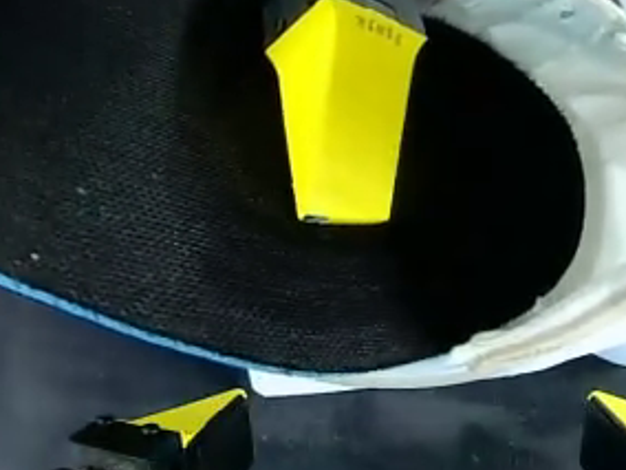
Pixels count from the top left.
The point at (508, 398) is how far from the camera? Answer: 165 millimetres, roughly.
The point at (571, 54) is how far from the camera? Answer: 108 millimetres, roughly.
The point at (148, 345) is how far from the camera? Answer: 206 millimetres, roughly.
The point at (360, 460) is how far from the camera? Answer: 171 millimetres, roughly.
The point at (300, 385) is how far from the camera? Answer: 178 millimetres, roughly.
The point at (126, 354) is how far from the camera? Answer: 207 millimetres, roughly.
